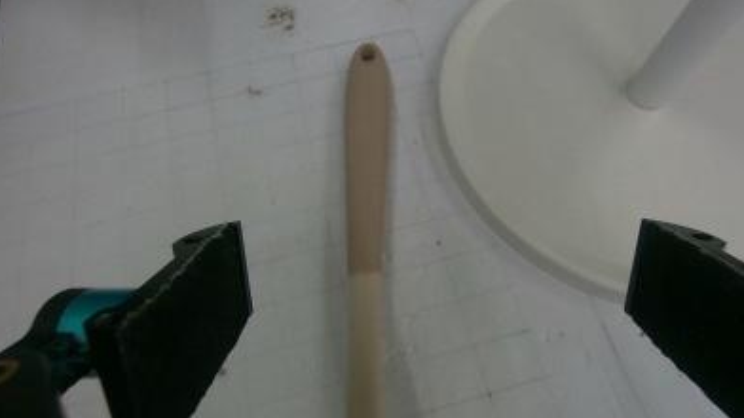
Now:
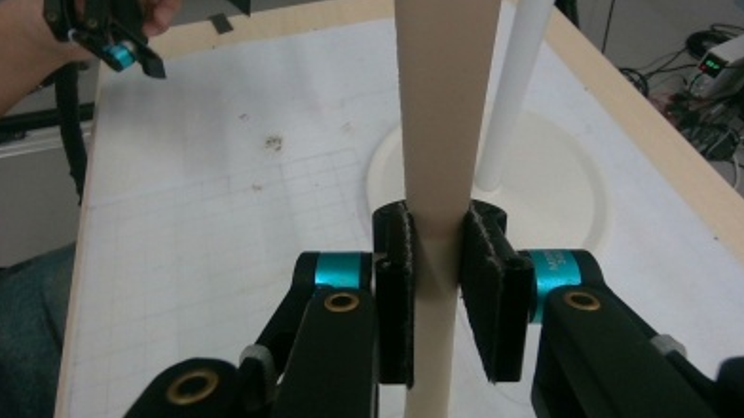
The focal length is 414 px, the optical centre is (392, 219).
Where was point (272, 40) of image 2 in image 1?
out of view
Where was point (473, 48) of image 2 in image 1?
moved
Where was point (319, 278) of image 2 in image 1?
on the gripper
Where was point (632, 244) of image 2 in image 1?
out of view
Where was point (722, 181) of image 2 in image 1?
out of view
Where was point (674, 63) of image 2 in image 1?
out of view
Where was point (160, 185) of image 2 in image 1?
[101, 83]
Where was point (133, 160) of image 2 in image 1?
[60, 41]
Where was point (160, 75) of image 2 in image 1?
out of view
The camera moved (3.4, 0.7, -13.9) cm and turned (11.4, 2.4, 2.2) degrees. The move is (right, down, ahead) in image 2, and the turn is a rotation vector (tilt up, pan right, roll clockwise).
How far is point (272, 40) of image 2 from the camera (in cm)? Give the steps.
Match in image 1: out of view, so can't triangulate
Depth by eye ≈ 49.6 cm
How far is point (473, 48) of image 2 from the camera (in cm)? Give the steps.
Match in image 1: it moved, so can't triangulate
Depth by eye ≈ 6.9 cm
